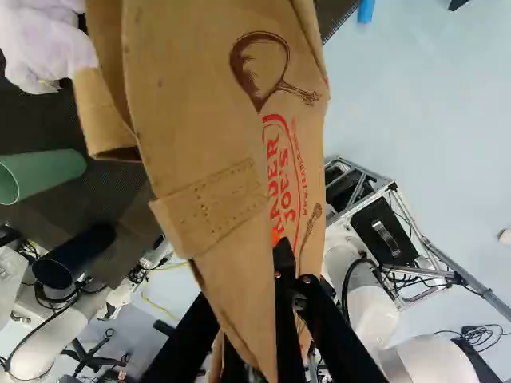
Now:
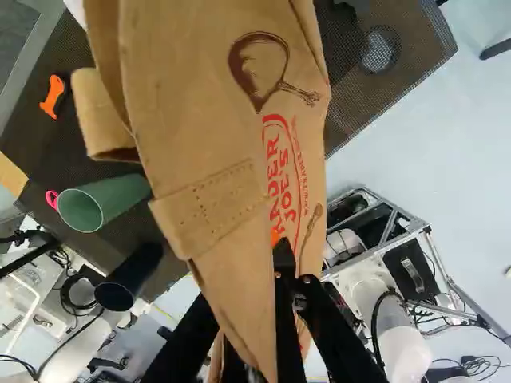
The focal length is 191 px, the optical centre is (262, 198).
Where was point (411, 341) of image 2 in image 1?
[374, 300]
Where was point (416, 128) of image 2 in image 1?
[389, 90]
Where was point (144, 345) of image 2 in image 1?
[142, 340]
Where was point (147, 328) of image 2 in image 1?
[142, 322]
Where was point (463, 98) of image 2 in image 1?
[436, 54]
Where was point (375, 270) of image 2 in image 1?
[343, 235]
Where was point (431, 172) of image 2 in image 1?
[410, 137]
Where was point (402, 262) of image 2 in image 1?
[373, 225]
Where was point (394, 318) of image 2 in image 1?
[358, 279]
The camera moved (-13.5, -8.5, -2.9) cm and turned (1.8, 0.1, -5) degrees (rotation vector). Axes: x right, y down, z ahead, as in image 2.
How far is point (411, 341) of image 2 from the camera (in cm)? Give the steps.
In image 1: (374, 300)
Lens distortion: too large to triangulate
Depth by eye ≈ 46.3 cm
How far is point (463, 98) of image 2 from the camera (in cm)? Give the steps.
In image 1: (436, 54)
Lens distortion: too large to triangulate
Depth by eye ≈ 95.8 cm
